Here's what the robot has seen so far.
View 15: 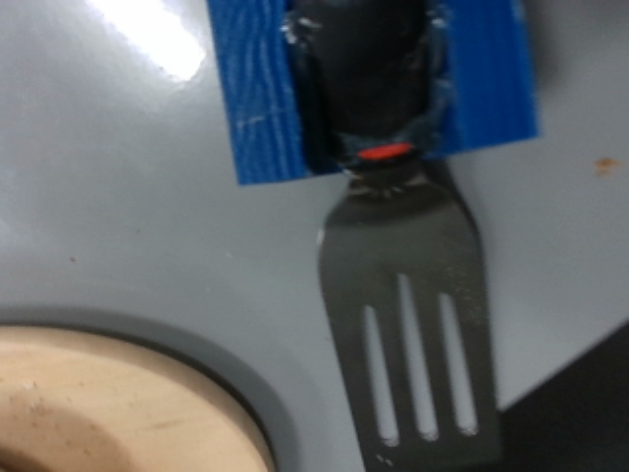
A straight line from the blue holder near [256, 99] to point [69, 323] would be 10.3 centimetres long.
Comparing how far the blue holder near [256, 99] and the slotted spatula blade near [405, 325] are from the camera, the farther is the slotted spatula blade.
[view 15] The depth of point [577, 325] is 16.7 centimetres.
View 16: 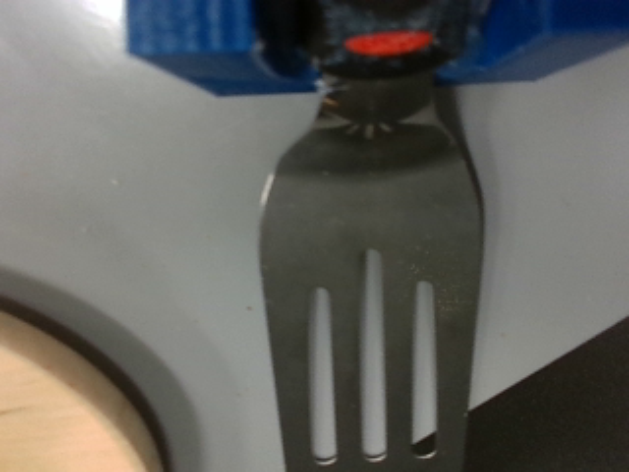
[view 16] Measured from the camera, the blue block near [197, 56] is 5.9 centimetres away.
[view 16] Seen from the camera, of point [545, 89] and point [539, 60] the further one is point [545, 89].
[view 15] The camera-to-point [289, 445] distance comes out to 18.5 centimetres.
